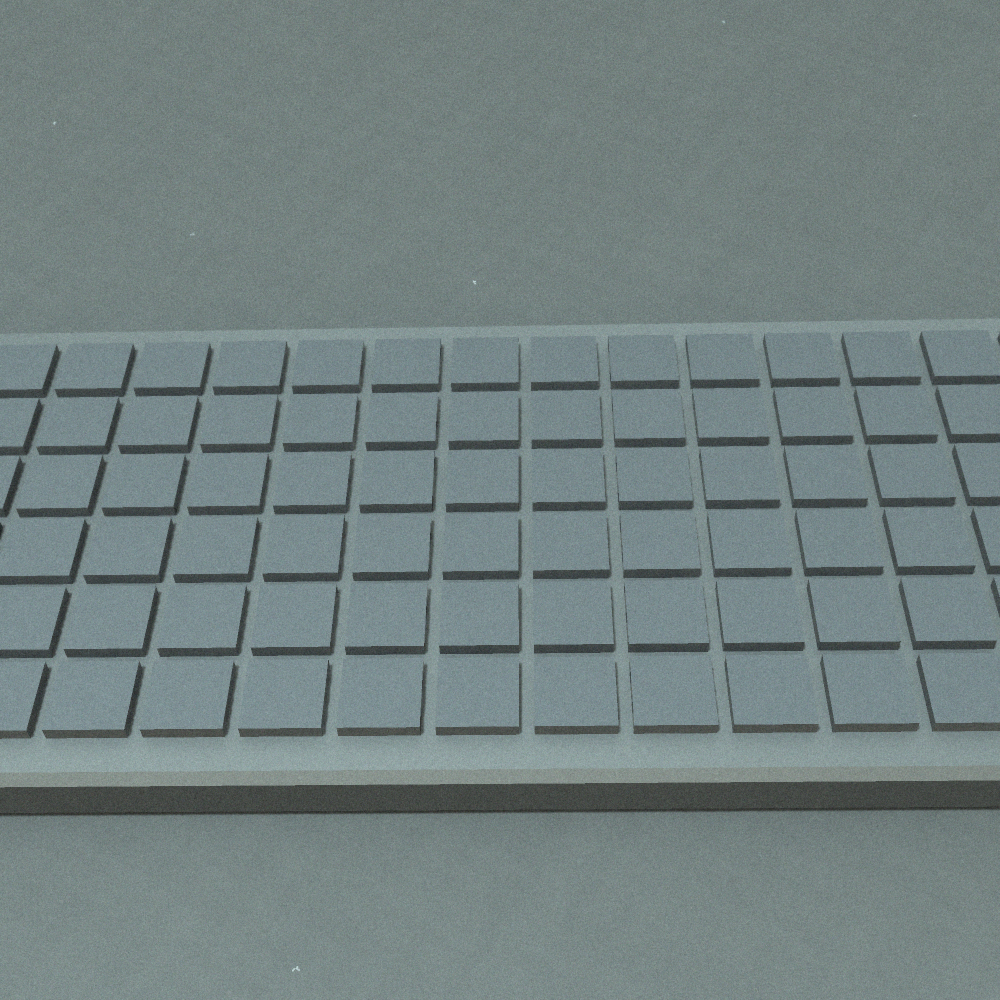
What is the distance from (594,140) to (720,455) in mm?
152

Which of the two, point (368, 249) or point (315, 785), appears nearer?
point (315, 785)

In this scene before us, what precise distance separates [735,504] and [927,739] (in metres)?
0.07

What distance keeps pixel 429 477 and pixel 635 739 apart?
0.08 metres

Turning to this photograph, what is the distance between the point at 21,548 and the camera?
0.963ft

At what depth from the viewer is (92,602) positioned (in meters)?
0.28

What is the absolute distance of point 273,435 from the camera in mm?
317

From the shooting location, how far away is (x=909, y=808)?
0.872 feet

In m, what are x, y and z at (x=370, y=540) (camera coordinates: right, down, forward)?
(-0.028, 0.009, 0.292)

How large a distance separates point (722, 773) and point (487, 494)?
0.267 feet

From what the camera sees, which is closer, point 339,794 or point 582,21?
point 339,794

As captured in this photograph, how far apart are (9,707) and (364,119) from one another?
234 millimetres

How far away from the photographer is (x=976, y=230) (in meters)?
0.38

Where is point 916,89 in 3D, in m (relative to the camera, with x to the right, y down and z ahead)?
(0.132, -0.130, 0.432)

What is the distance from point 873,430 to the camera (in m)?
0.31

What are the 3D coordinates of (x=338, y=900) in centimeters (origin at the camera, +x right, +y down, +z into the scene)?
(-3.0, 7.5, 25.6)

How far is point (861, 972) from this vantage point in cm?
24.5

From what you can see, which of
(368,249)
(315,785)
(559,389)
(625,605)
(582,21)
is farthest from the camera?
(582,21)

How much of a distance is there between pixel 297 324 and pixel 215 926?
0.17 meters

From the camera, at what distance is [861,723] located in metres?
0.26

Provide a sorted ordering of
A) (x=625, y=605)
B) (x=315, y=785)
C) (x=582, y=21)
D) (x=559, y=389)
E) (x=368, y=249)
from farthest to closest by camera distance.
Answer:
(x=582, y=21)
(x=368, y=249)
(x=559, y=389)
(x=625, y=605)
(x=315, y=785)

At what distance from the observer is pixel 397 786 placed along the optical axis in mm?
259
